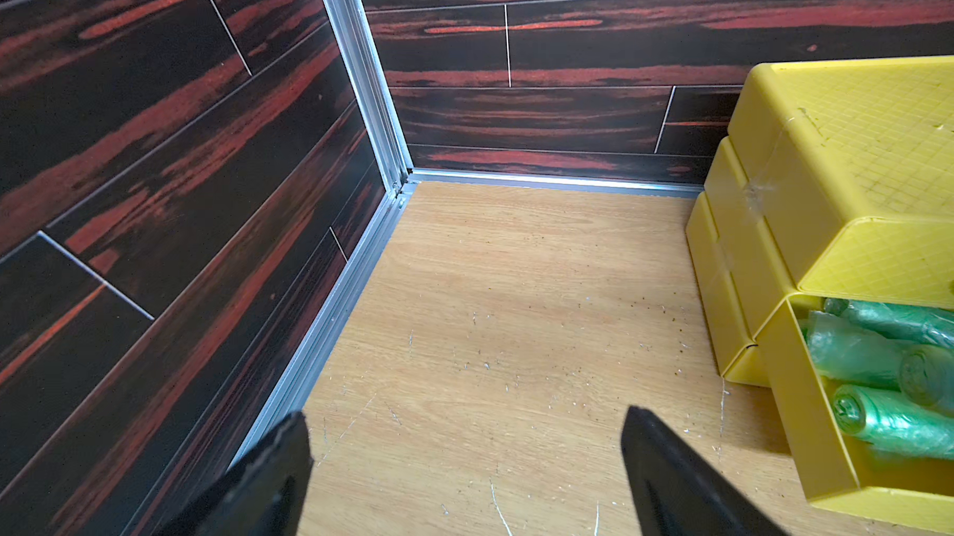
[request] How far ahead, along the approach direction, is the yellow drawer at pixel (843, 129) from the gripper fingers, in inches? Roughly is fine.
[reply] 8 in
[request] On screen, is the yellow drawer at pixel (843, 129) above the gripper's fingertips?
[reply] yes
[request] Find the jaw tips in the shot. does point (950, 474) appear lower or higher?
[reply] lower
